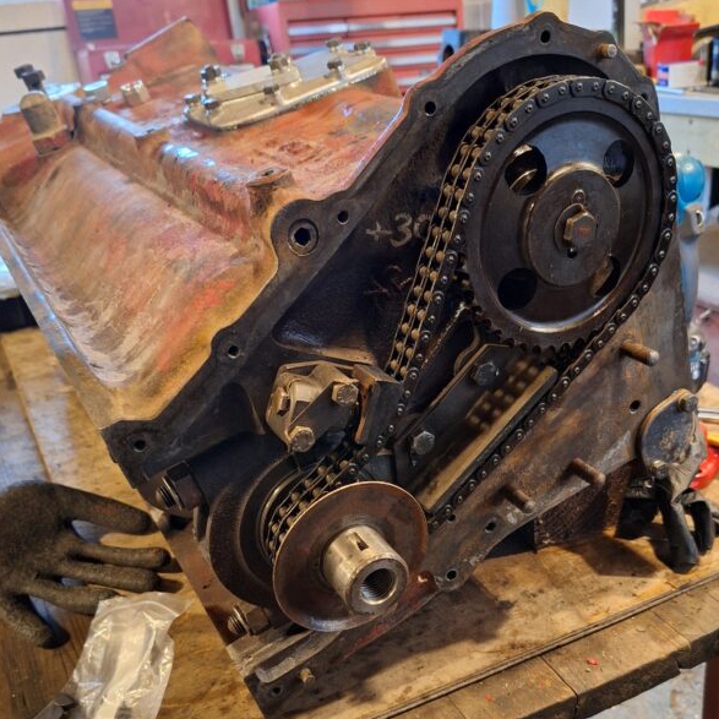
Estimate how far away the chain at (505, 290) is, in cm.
43.0
